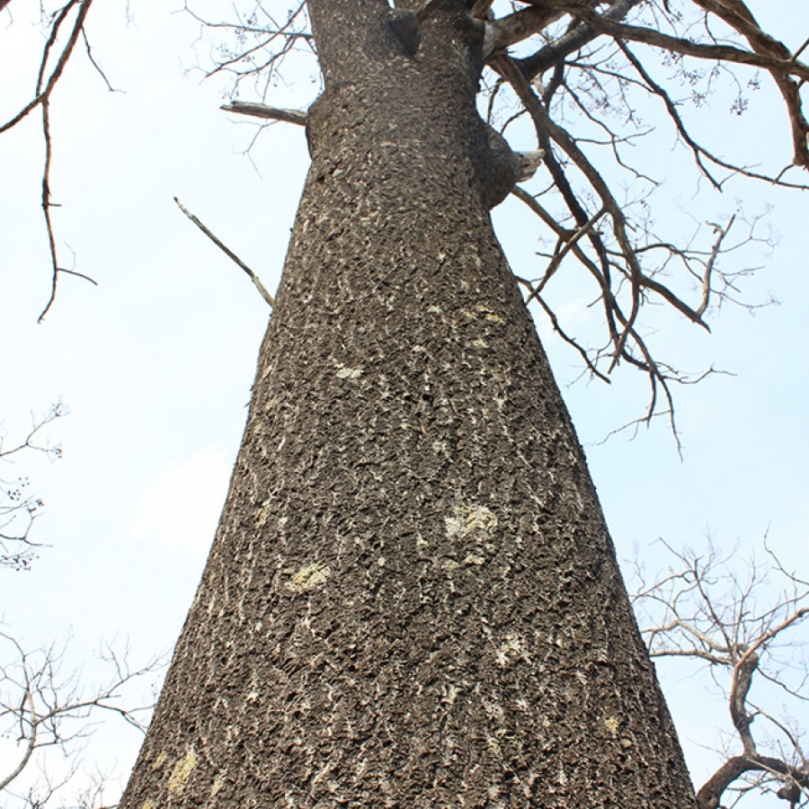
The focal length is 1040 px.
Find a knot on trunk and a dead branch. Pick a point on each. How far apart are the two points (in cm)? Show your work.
Knot on trunk: pixel (505, 167), depth ≈ 308.5 cm
Dead branch: pixel (228, 253), depth ≈ 310.5 cm
Offset in the image plane ≈ 86.4 cm
Depth offset = 310.5 - 308.5 = 2.0 cm
Straight-line distance = sqrt(offset in the image plane^2 + depth offset^2) = sqrt(86.4^2 + 2.0^2) = 86.4 cm
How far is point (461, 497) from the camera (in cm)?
209.7
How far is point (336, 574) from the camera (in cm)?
203.9
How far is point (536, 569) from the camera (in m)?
2.045
